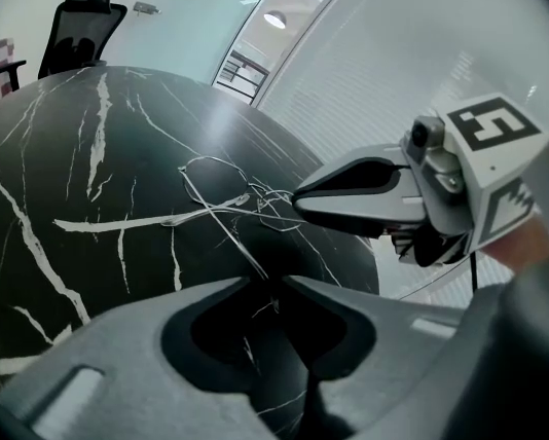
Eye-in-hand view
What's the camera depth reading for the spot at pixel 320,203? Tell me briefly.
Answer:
4.9in or so.
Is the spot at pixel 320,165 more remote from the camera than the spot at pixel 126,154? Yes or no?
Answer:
Yes
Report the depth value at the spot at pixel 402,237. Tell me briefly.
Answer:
4.8in, roughly.
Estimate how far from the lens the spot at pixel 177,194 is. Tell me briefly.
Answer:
Close to 4.9in.
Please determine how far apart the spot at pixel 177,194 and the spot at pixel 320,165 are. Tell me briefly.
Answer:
Around 18.2in, point to point.
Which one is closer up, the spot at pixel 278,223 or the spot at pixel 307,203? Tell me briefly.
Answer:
That would be the spot at pixel 307,203.
